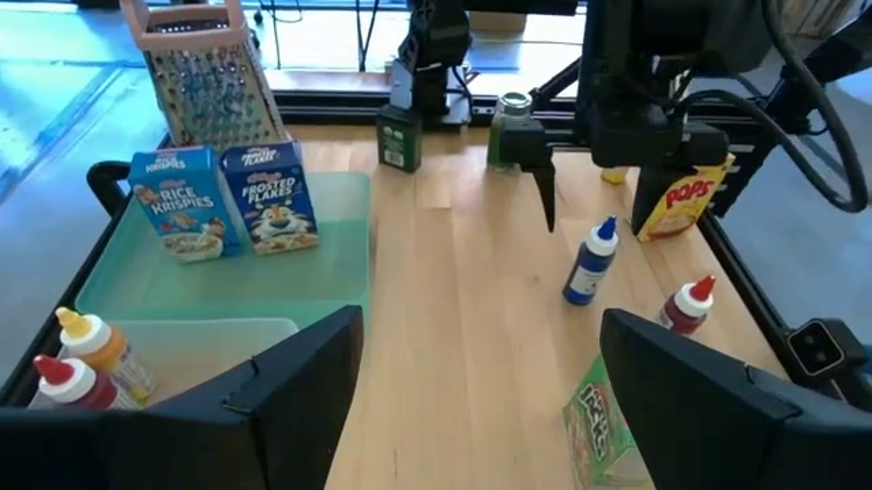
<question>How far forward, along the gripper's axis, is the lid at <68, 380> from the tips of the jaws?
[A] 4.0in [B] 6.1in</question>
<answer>B</answer>
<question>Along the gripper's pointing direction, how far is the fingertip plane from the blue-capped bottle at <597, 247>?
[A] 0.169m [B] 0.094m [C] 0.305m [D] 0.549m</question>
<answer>C</answer>
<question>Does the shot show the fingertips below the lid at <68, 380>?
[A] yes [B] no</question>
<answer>B</answer>
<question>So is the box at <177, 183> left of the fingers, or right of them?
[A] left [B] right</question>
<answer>A</answer>
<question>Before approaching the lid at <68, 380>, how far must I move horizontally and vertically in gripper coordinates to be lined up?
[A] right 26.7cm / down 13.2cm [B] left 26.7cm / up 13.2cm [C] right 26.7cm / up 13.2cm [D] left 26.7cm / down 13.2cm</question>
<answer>D</answer>
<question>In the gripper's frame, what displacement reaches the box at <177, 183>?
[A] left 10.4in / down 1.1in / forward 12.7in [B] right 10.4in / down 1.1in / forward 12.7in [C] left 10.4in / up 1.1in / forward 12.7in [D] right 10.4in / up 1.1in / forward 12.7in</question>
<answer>A</answer>
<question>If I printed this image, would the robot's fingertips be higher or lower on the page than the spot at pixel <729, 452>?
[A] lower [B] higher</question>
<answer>B</answer>
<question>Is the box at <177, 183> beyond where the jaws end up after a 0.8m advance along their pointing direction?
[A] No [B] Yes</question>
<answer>A</answer>
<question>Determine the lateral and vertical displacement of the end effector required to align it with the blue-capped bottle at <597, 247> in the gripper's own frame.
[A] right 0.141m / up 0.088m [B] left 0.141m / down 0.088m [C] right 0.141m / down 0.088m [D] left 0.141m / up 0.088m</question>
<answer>C</answer>
